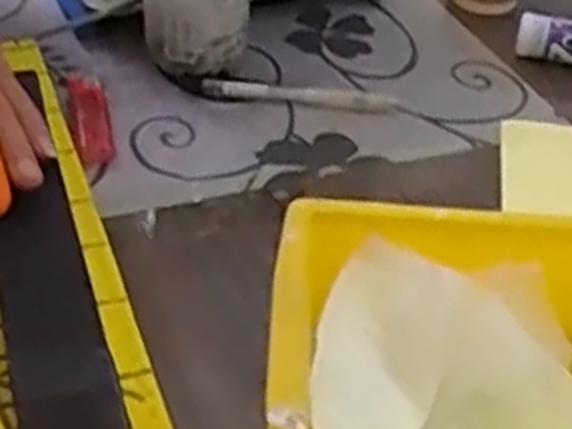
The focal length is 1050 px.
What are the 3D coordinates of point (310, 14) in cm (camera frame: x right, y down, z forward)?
(1.8, -15.0, 78.4)

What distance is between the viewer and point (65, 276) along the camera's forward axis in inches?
19.21

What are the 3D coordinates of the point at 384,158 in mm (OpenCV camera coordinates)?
(61, -35, 651)

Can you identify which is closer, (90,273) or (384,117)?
(90,273)

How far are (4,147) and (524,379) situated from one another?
27.4cm

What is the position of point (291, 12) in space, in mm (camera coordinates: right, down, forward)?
(4, -149, 775)

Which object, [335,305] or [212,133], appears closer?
[335,305]

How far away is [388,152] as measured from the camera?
0.656 m

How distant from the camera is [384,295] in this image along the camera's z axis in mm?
465

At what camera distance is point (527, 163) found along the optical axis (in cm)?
68.5

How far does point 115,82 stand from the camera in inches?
27.86

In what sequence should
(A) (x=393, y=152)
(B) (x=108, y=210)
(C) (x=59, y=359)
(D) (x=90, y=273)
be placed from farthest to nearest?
(A) (x=393, y=152) > (B) (x=108, y=210) > (D) (x=90, y=273) > (C) (x=59, y=359)

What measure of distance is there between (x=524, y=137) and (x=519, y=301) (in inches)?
8.87

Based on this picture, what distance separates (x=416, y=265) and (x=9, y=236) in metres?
0.197

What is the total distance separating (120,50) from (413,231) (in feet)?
1.052

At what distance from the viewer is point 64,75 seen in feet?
2.330

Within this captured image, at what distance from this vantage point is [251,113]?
68.0 centimetres

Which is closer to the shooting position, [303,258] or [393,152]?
[303,258]

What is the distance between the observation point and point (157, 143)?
651 mm

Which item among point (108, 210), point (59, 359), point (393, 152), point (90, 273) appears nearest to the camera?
point (59, 359)

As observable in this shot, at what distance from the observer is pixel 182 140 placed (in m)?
0.653

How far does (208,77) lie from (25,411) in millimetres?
339

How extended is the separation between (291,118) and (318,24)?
138mm
